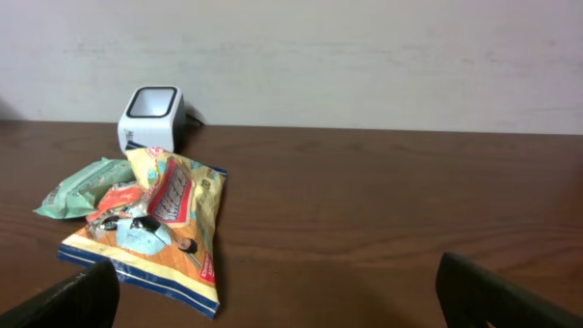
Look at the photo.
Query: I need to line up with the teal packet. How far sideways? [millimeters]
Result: 225 millimeters to the left
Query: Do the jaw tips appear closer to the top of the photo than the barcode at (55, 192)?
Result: No
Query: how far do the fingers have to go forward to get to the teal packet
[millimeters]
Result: 230 millimeters
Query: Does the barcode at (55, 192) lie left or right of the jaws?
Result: Left
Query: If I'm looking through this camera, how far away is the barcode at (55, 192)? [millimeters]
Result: 358 millimeters
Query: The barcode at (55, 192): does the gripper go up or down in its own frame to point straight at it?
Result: Down
